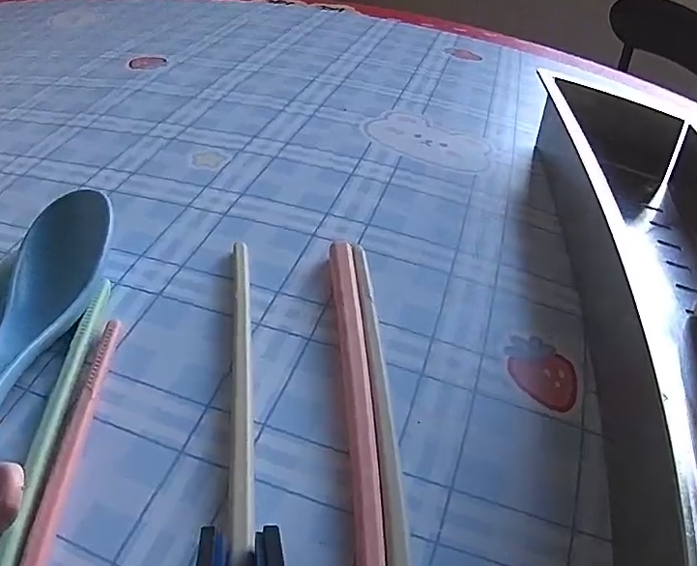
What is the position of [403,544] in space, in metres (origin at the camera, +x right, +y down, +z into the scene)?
(0.014, 0.057, 0.124)

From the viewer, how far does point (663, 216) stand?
0.276 metres

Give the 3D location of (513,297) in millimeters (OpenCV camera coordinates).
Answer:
(58, 4, 205)

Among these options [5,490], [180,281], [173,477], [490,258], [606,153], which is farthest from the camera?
[606,153]

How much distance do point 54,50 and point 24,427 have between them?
347 mm

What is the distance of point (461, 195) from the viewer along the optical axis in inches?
10.03

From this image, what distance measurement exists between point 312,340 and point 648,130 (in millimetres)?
236

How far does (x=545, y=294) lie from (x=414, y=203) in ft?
0.217

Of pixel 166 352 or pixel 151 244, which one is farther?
pixel 151 244

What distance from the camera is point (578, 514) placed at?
0.142 m

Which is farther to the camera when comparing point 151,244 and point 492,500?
point 151,244

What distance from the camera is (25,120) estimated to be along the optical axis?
11.23 inches

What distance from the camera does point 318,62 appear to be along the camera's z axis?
14.56 inches

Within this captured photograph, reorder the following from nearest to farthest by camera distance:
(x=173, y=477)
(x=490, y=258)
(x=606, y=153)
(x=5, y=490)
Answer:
(x=5, y=490) < (x=173, y=477) < (x=490, y=258) < (x=606, y=153)

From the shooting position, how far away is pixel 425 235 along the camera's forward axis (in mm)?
227

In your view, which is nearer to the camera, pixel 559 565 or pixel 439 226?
pixel 559 565

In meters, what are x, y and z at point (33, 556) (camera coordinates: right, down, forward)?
(-0.070, 0.060, 0.109)

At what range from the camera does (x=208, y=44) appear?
389 mm

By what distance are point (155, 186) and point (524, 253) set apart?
0.150m

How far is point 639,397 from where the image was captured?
0.137 meters

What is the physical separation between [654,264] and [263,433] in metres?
0.189

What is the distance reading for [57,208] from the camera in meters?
0.188

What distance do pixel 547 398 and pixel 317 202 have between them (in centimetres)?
11.7
